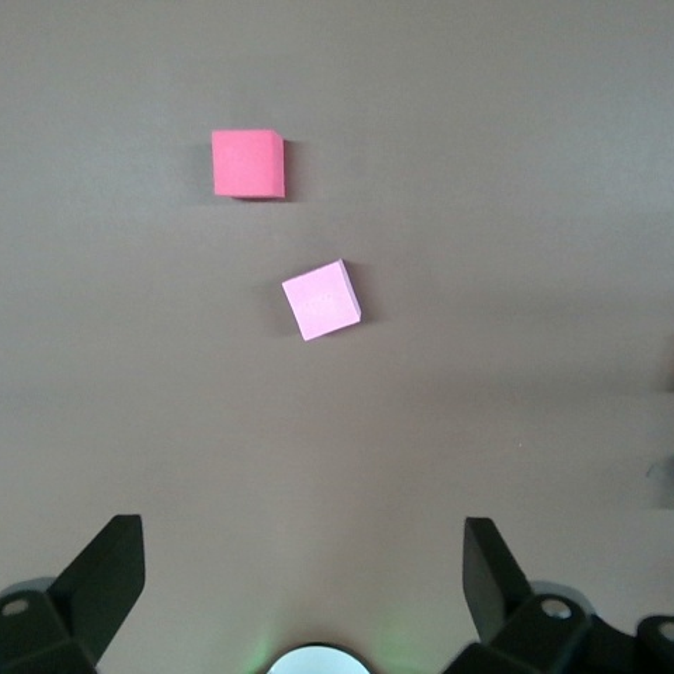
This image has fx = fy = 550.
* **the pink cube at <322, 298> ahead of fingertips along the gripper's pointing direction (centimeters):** 38.4
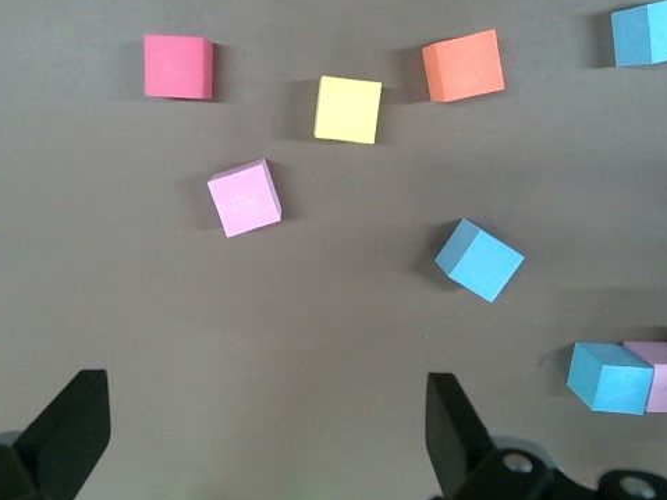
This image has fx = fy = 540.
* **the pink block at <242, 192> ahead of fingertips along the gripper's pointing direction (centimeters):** 40.2
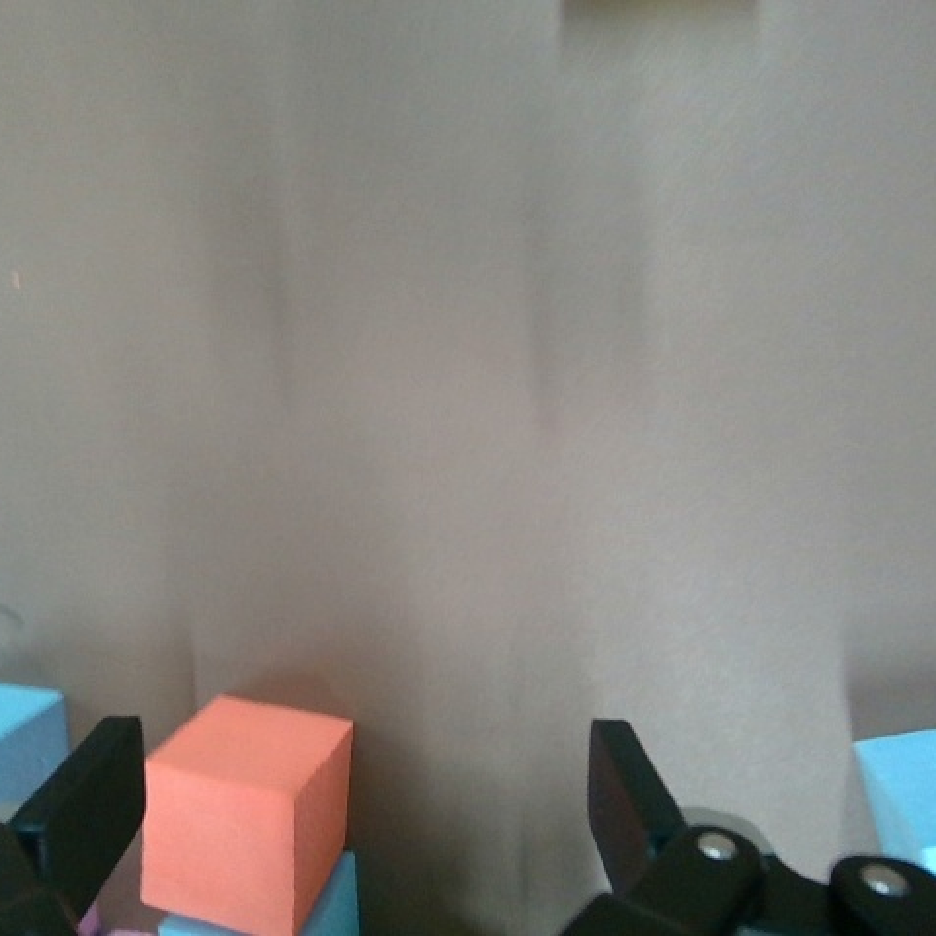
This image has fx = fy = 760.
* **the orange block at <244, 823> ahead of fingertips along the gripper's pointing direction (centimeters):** 9.2
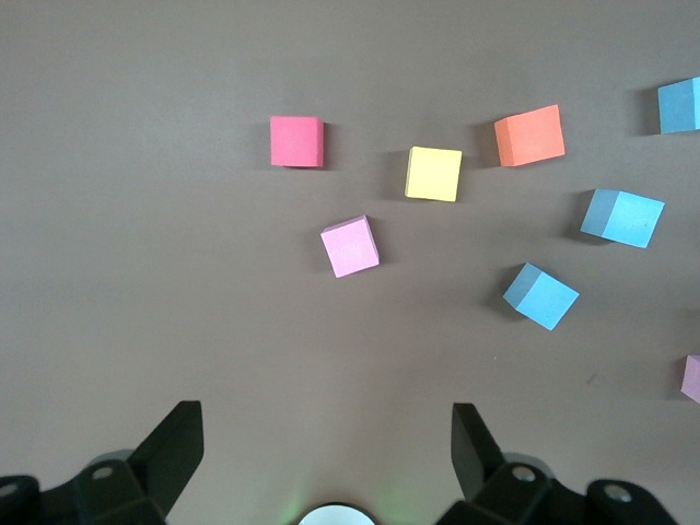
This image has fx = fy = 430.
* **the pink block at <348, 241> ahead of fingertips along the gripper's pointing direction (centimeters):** 39.5
